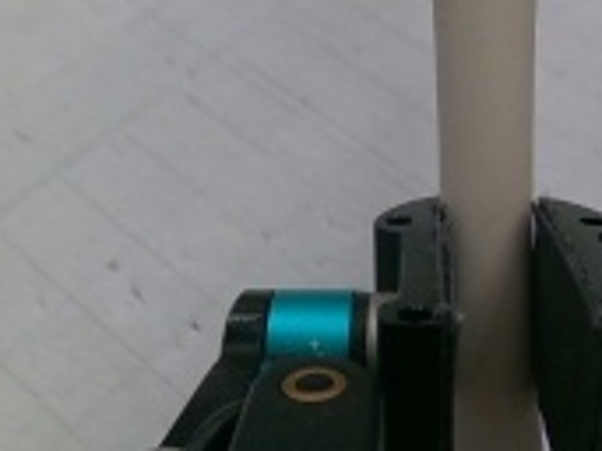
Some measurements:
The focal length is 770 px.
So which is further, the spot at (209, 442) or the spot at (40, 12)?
the spot at (40, 12)

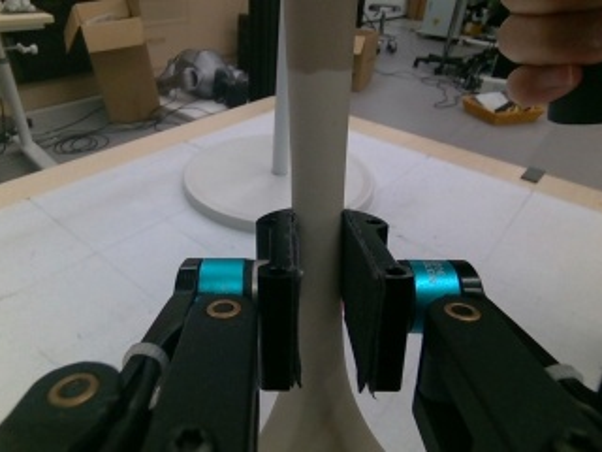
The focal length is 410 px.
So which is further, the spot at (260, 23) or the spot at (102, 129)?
the spot at (102, 129)

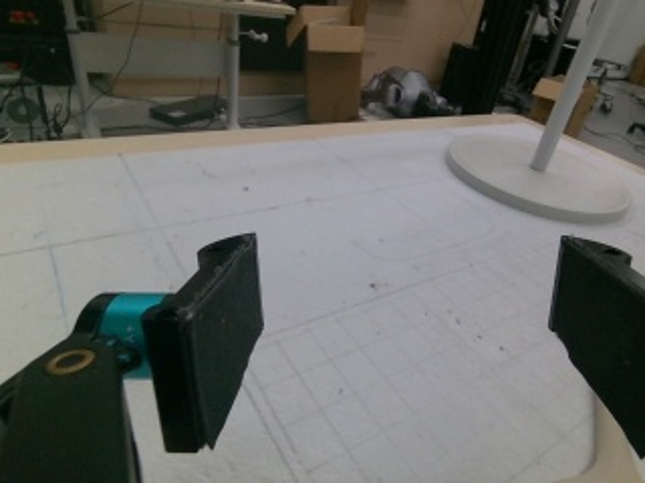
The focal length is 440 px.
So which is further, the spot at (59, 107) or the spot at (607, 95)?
the spot at (607, 95)

